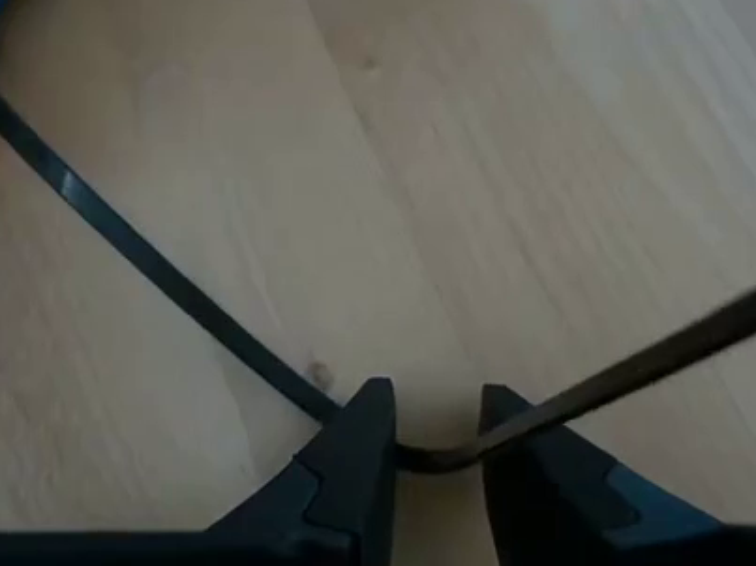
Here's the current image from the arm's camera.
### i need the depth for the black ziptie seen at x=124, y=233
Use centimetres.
The camera is 12.0 cm from the black ziptie seen at x=124, y=233.

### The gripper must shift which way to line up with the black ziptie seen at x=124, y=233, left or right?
Left.

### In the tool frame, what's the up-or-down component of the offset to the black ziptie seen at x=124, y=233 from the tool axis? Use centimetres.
You need 2.8 cm up.

